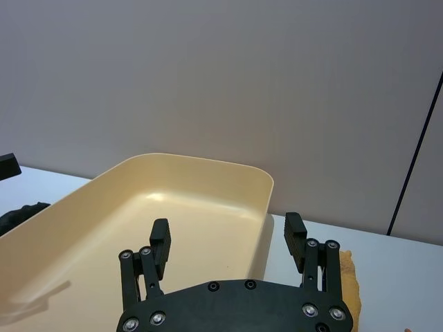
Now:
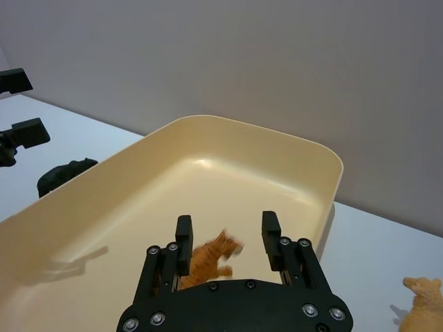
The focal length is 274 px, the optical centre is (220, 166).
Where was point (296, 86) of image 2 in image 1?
[229, 123]
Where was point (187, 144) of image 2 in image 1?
[139, 180]
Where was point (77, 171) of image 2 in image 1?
[29, 214]
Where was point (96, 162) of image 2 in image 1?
[50, 205]
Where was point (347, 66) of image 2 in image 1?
[264, 104]
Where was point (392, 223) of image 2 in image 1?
[318, 225]
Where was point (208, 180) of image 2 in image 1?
[161, 210]
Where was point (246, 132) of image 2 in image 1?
[191, 164]
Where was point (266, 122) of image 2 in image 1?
[208, 154]
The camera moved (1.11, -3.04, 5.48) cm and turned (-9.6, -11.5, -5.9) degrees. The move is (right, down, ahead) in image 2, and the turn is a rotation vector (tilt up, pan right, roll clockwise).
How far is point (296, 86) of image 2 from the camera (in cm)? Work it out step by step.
Match in image 1: (229, 123)
Lens distortion: small
With the camera's turn undone = (229, 123) rotated by (9.6, 11.5, 5.9) degrees = (294, 76)
Disparity in y = 76 − 86 = -10 px
Pixels from centre = 76 − 166 = -90 px
Depth = (focal length × move down − pixels from centre × move ahead) ÷ disparity = (274 × (-3.04) − (-90) × 5.48) ÷ (-10) = (-832.96 − (-493.2)) ÷ (-10) = -339.76 ÷ (-10) = 34.0 cm
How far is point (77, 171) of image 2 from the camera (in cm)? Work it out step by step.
Match in image 1: (29, 214)
Lens distortion: small
With the camera's turn undone = (29, 214) rotated by (9.6, 11.5, 5.9) degrees = (102, 150)
Disparity in x = 102 − 77 = 25 px
Pixels from centre = 102 − 220 = -118 px
Depth = (focal length × move right − pixels from centre × move ahead) ÷ disparity = (274 × 1.11 − (-118) × 5.48) ÷ 25 = (304.14 − (-646.64)) ÷ 25 = 950.78 ÷ 25 = 38.0 cm
